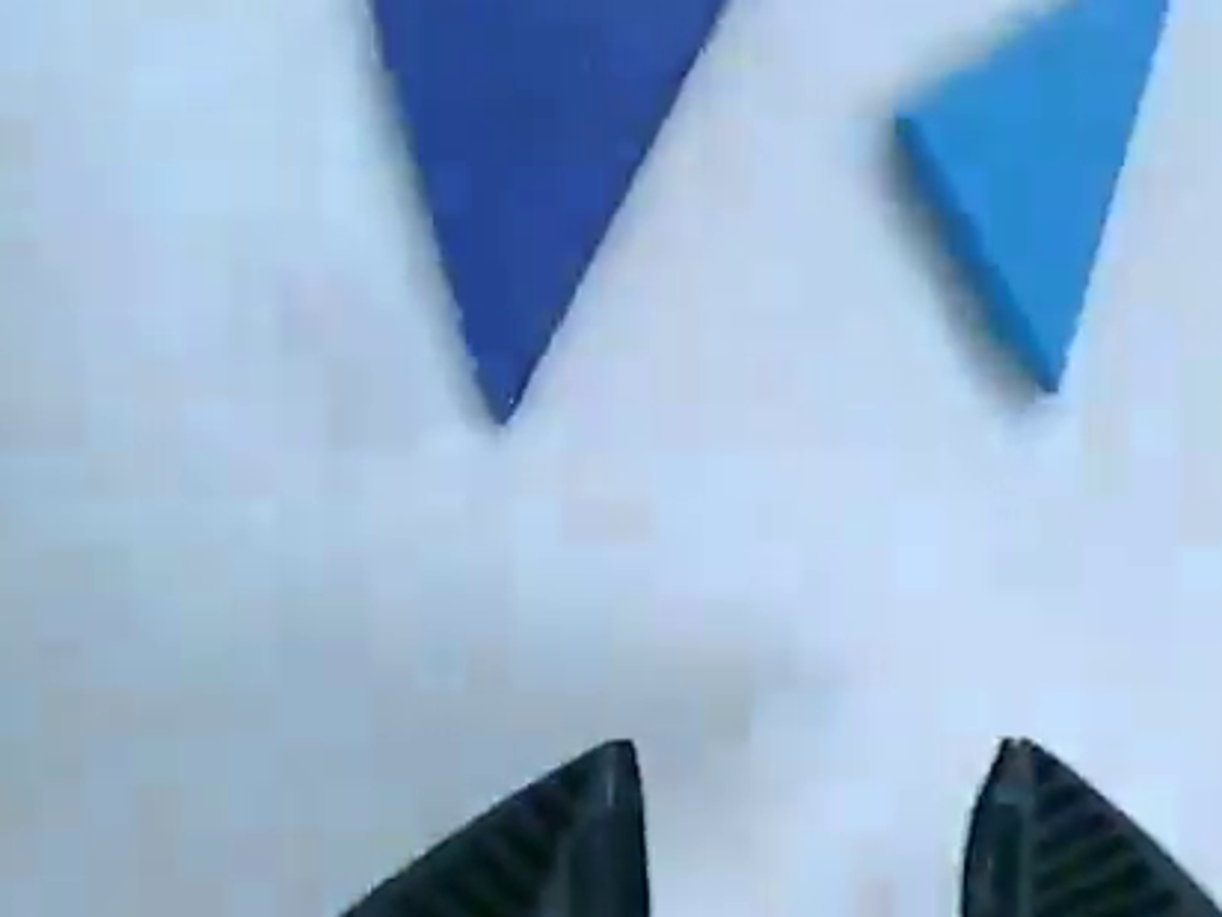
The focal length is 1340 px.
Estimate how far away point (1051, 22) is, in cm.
14.5
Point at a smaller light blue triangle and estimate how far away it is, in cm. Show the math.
Pixel: (1045, 135)
Opposite edges: (905, 102), (1122, 164)
Span in the image = sqrt((1122 - 905)^2 + (164 - 102)^2) = 226 px
Real span: about 2.4 cm
Depth = focal length * real span / span in the image = 1340 * 2.4 / 226 = 14.2 cm
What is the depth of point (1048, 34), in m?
0.14
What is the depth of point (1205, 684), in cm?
15.8
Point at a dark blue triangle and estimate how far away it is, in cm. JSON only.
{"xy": [553, 90], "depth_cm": 14.9}
